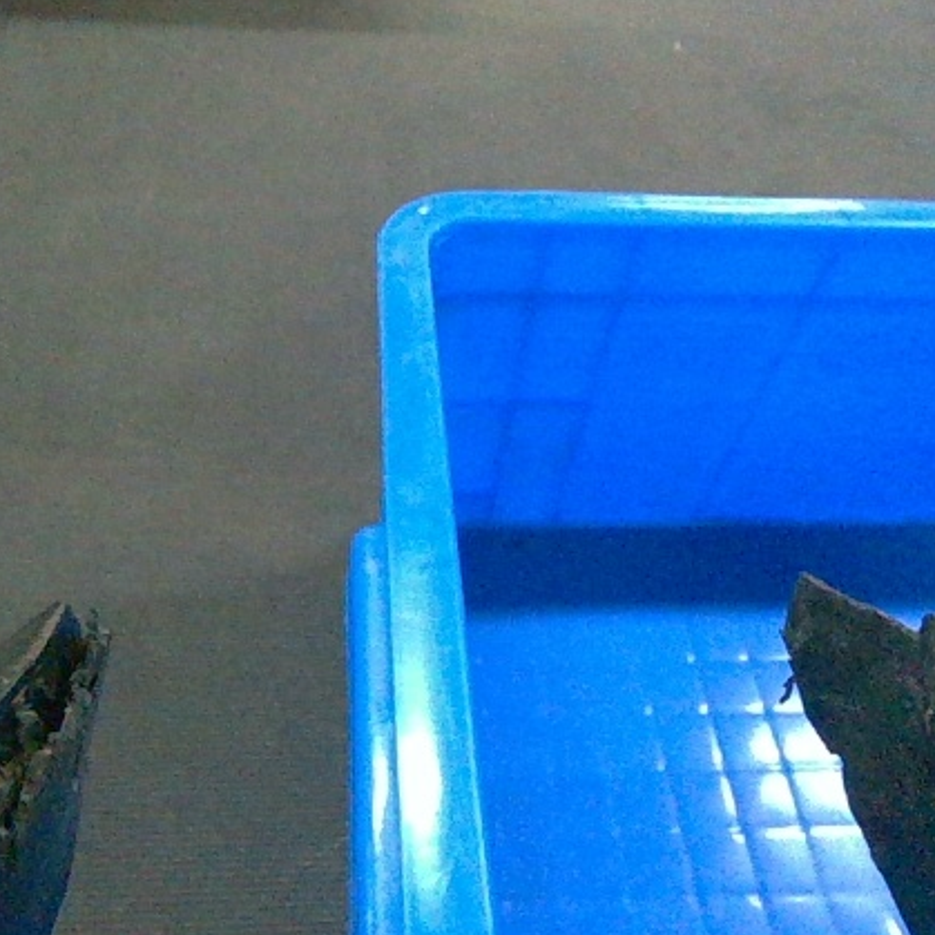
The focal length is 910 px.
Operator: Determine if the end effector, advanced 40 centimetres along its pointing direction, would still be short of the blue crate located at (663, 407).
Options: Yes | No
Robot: No
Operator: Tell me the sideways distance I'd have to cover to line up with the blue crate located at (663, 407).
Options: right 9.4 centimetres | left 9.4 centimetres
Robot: right 9.4 centimetres
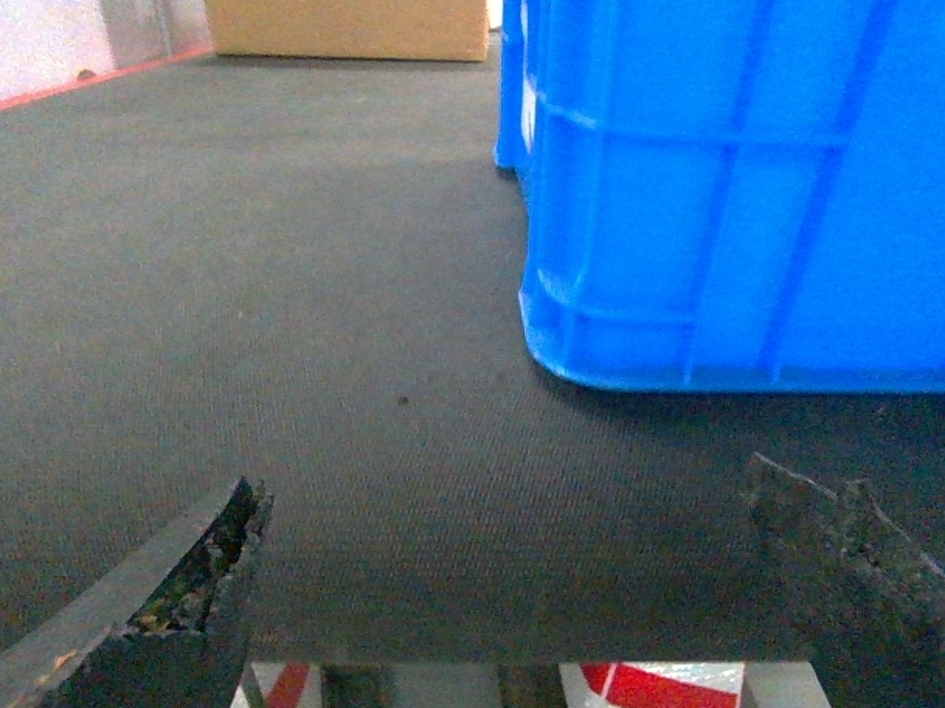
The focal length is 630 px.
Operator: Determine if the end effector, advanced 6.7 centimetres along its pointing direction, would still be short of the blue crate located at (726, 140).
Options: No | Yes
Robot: Yes
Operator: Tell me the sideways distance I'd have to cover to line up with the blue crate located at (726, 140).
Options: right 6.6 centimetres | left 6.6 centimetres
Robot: right 6.6 centimetres
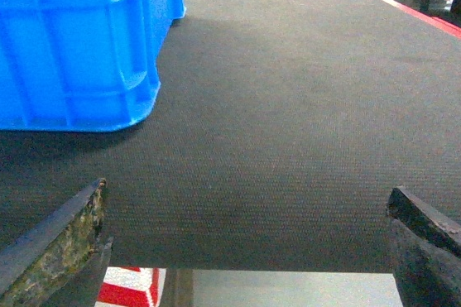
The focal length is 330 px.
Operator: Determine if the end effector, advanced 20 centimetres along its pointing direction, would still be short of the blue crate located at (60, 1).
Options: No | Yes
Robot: No
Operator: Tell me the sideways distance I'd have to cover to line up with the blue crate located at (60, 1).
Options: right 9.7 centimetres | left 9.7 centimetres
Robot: left 9.7 centimetres
